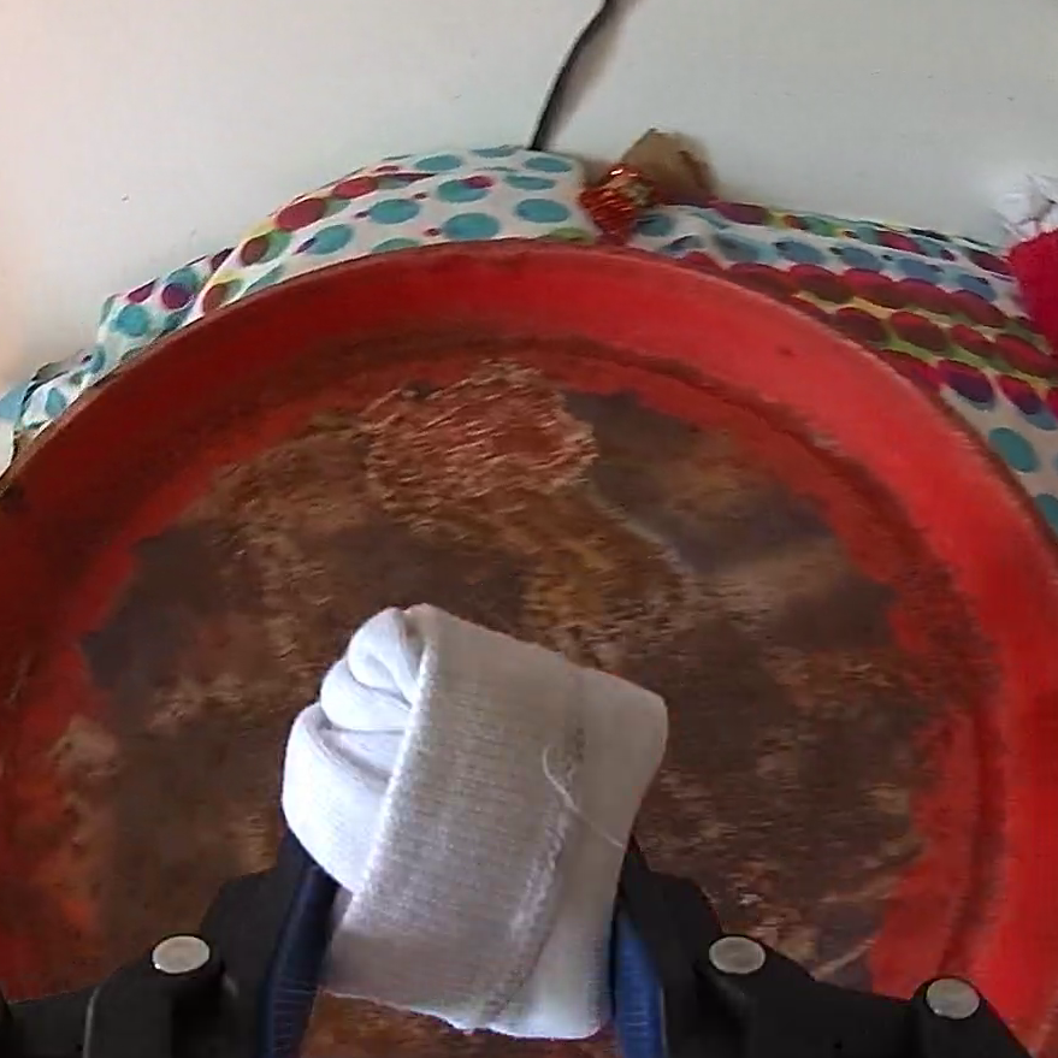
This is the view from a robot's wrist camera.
How wide is the rolled white sock from the gripper's point of view in metres? Tell me briefly. Answer: 0.047 m
I want to know how far the round red tray is from the camera. I need it in metres. Tell me briefly. Answer: Its depth is about 0.169 m.
What's the length of the vector from the round red tray at (999, 556) to the rolled white sock at (470, 809) in metres? Tell me briefly. Answer: I get 0.178 m.
Quick one: depth of the rolled white sock in metres? Tell me briefly. Answer: Maybe 0.089 m.
